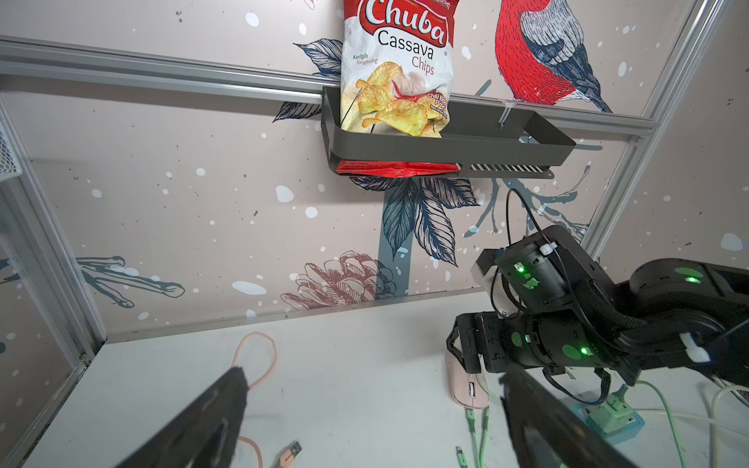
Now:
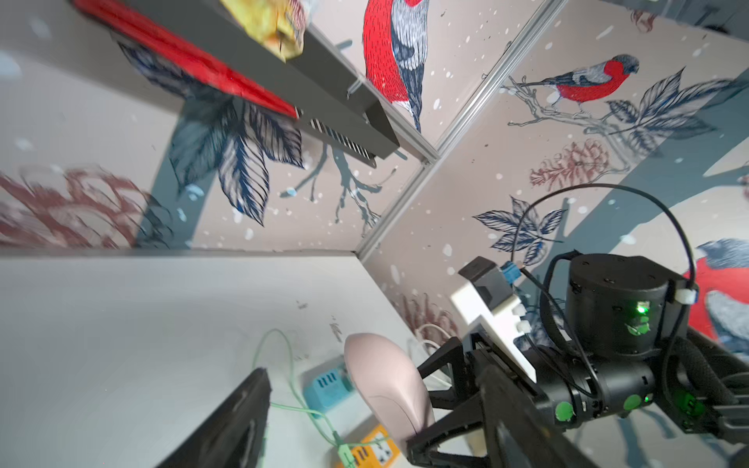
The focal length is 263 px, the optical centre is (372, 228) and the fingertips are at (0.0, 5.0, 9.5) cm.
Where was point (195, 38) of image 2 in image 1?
[384, 157]
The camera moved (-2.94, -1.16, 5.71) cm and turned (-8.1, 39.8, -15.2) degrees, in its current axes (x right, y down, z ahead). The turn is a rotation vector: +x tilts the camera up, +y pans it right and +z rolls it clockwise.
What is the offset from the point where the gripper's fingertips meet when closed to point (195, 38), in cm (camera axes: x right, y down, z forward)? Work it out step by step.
Same point in image 1: (384, 157)
Lens distortion: small, but non-square pixels can throw off triangulation
Estimated depth ≈ 20.8 cm
Right of the camera ≈ -14.1 cm
Down from the camera ≈ -14.1 cm
From the fingertips = (right, down, depth) - fingertips = (-14.1, -14.1, 20.8) - (0.0, 5.0, 9.5) = (-14.1, -19.1, 11.3) cm
Is that point where the fingertips would close? no
